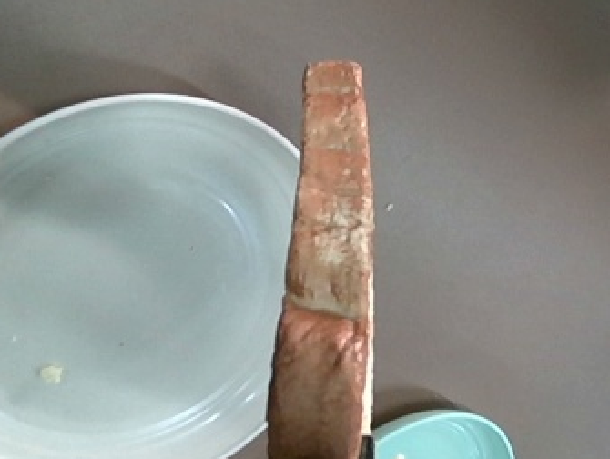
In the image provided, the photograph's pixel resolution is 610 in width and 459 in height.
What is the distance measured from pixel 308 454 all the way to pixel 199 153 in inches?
8.41

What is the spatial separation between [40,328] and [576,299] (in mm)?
384

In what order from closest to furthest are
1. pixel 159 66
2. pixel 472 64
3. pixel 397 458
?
1. pixel 159 66
2. pixel 472 64
3. pixel 397 458

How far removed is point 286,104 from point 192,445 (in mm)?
182

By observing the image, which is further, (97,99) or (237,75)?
(237,75)

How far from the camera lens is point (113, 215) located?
0.32 m

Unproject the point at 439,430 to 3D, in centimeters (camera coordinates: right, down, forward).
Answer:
(9.4, 14.0, 48.8)

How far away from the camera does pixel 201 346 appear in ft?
1.20

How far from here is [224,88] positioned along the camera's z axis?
12.94 inches

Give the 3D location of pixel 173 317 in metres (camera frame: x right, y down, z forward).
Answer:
(-0.063, 0.043, 0.352)

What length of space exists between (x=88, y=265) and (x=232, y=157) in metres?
0.08

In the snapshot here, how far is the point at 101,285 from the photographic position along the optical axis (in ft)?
1.08

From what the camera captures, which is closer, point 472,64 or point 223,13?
point 223,13

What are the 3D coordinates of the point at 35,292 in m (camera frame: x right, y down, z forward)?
(-0.116, 0.027, 0.317)

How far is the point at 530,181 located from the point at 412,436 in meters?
0.19

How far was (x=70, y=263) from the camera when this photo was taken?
31.9 cm

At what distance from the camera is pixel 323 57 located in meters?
0.35

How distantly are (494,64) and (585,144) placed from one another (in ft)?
0.36

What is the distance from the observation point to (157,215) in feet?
1.08

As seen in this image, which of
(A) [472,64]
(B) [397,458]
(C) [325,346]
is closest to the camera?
(C) [325,346]

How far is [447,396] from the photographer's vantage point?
1.622ft

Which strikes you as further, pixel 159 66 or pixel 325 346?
pixel 159 66

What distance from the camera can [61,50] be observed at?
0.954ft
